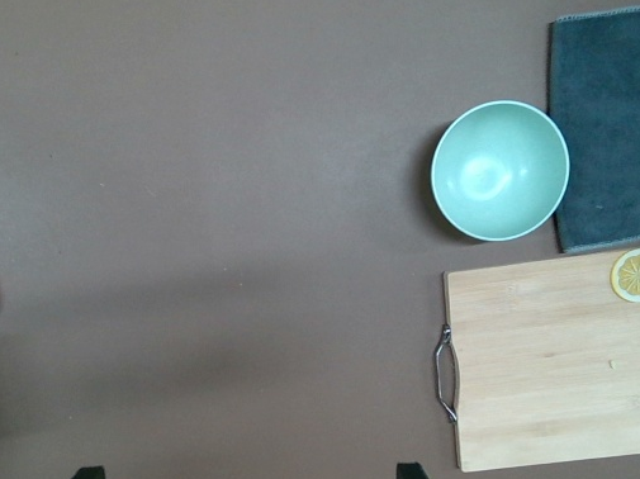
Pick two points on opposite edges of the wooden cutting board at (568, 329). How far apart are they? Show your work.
Physical size ≈ 23.6 cm
Opposite edges: (561, 257), (582, 457)
Size in pixels = √((582 - 561)² + (457 - 257)²) = 201 px
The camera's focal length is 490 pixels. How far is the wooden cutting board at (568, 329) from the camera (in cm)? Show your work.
Distance from the camera = focal length × physical size / size in pixels = 490 × 23.6 / 201 = 57.5 cm
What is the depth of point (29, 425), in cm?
58.5
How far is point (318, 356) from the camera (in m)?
0.562
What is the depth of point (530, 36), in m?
0.503
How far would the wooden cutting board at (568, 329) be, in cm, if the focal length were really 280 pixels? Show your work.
Distance from the camera = focal length × physical size / size in pixels = 280 × 23.6 / 201 = 32.9 cm
